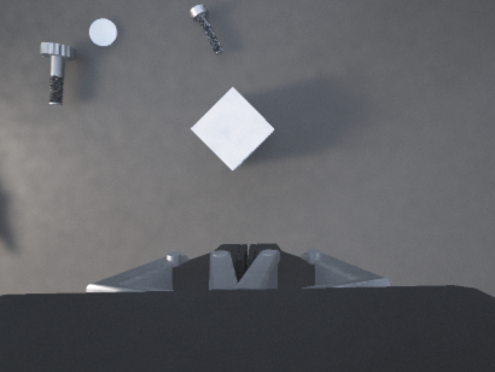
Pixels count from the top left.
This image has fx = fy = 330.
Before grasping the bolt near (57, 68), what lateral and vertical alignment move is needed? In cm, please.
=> Left 12.9 cm / up 9.7 cm.
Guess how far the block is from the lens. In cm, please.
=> Approximately 19.0 cm.
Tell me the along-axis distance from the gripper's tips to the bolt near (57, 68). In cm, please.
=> Approximately 8.6 cm.
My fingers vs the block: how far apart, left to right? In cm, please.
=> Left 1.4 cm.
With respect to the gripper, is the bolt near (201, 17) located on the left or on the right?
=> Left.
